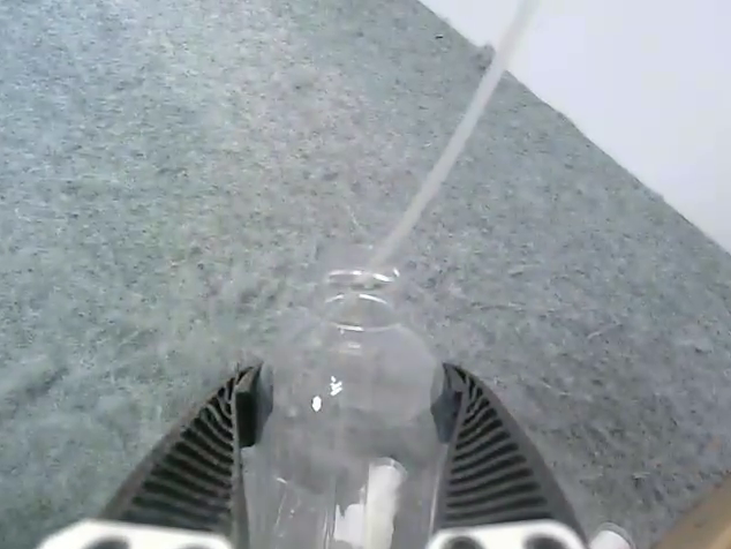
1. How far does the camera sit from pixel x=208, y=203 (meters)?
0.304
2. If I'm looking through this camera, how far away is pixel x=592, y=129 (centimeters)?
43.5
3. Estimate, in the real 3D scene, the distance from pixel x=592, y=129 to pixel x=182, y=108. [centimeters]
32.3
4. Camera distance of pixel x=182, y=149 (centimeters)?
32.5
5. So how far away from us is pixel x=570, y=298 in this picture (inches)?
12.8
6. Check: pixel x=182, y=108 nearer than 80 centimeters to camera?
Yes
